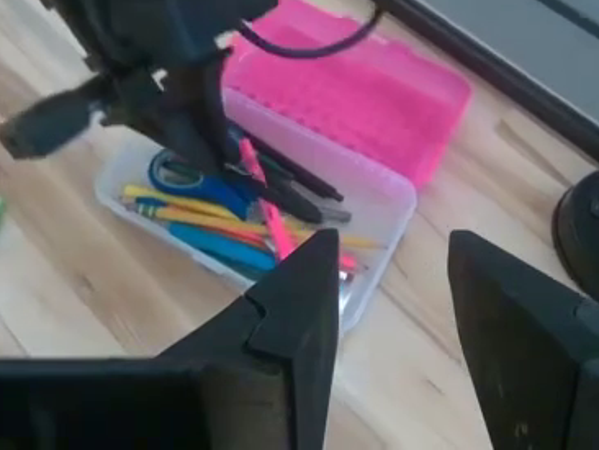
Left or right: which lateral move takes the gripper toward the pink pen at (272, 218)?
left
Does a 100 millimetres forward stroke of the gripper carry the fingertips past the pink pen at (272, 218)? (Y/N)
N
